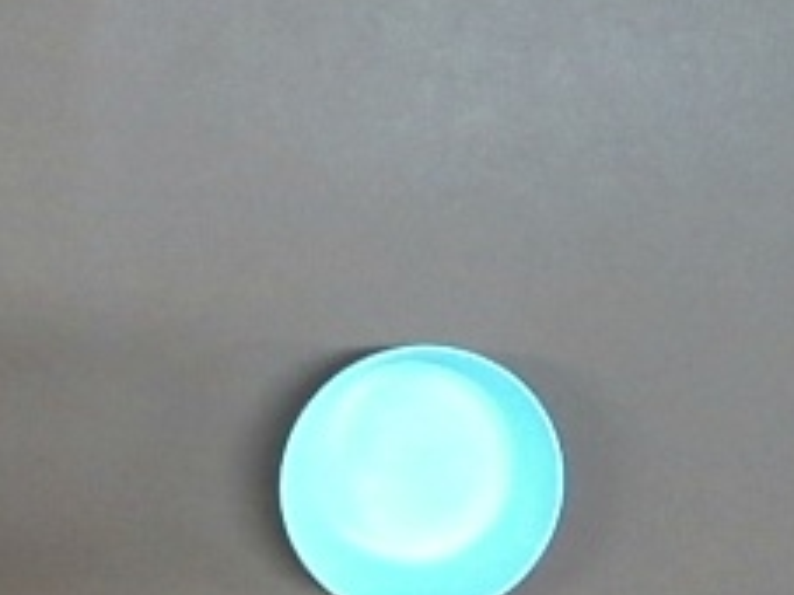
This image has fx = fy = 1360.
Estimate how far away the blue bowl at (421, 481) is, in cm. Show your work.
Physical size ≈ 12.4 cm
Opposite edges: (278, 484), (564, 484)
Size in the image = 564 - 278 = 286 px
Depth = focal length * physical size / size in the image = 1360 * 12.4 / 286 = 59.0 cm
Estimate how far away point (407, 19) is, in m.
0.563
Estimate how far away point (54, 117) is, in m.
0.574
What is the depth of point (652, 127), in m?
0.572
